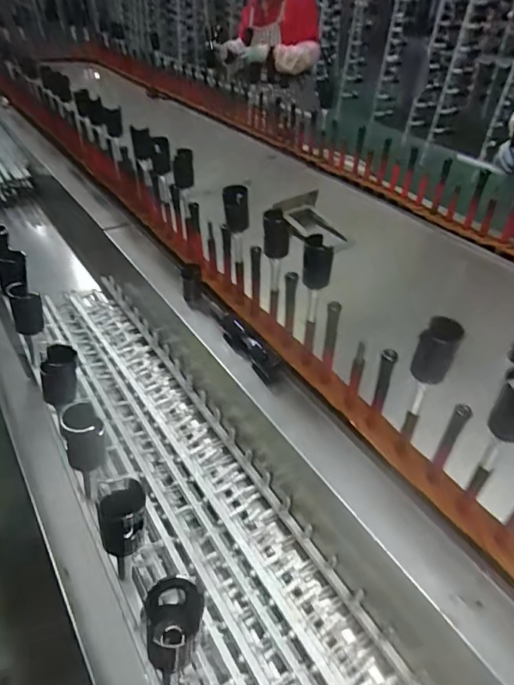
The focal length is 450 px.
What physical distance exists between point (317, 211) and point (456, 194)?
0.35 meters

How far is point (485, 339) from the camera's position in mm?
1135

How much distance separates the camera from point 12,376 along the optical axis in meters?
1.13

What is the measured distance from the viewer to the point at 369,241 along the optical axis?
1308mm

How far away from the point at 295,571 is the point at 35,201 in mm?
1452

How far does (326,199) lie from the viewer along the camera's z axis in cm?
124.9

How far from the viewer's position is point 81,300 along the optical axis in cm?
113.8

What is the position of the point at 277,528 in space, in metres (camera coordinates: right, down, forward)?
(0.032, 0.297, 0.721)

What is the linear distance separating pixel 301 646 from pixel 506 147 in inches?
54.92

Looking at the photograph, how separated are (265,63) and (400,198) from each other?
1398 mm

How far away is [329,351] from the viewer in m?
0.74

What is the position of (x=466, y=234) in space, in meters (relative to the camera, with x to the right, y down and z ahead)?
(0.514, -0.264, 1.118)

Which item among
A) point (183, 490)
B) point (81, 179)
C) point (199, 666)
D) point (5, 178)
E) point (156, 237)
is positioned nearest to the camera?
point (199, 666)

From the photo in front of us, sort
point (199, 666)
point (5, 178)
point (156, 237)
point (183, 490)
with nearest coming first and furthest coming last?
point (199, 666) → point (183, 490) → point (156, 237) → point (5, 178)

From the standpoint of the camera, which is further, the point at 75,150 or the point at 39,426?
the point at 75,150

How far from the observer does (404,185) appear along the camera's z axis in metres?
1.26

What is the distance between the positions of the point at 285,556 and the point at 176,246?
73.8cm

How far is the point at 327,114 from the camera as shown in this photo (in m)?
1.48

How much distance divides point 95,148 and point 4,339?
0.60m

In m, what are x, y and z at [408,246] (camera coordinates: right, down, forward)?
(0.429, -0.273, 1.292)

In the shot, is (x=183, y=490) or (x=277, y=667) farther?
(x=183, y=490)

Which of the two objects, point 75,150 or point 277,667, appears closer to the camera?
point 277,667

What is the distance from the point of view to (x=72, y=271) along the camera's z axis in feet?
4.60
